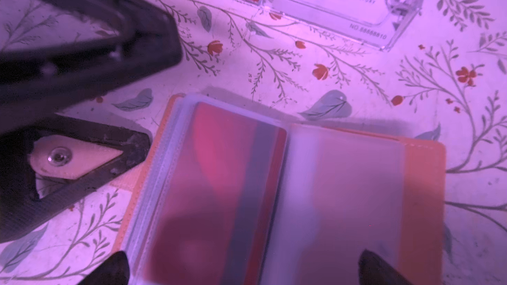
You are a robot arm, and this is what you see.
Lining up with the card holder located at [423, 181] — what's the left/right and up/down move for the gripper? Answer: right 8.5cm and up 1.9cm
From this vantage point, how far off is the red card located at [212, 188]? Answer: ~12.1cm
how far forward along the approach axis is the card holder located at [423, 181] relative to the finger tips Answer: ~2.5cm
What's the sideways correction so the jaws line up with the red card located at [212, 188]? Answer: left 1.5cm
